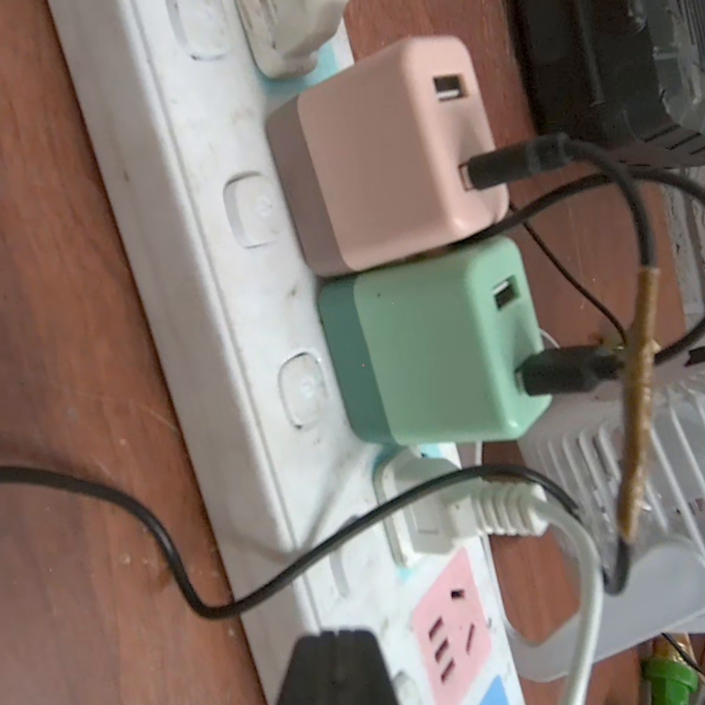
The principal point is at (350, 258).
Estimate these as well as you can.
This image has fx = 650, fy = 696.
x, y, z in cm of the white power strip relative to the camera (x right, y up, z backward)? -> (-4.1, 3.8, -13.9)
